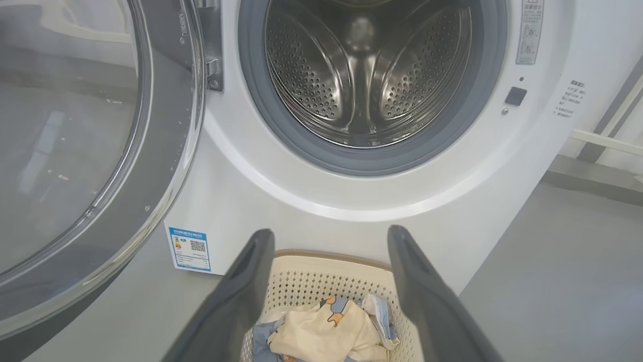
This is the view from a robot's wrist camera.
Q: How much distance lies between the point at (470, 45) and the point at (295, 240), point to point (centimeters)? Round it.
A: ~38 cm.
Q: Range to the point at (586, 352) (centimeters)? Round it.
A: ~57 cm.
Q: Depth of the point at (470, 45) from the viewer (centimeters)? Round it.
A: ~34 cm.
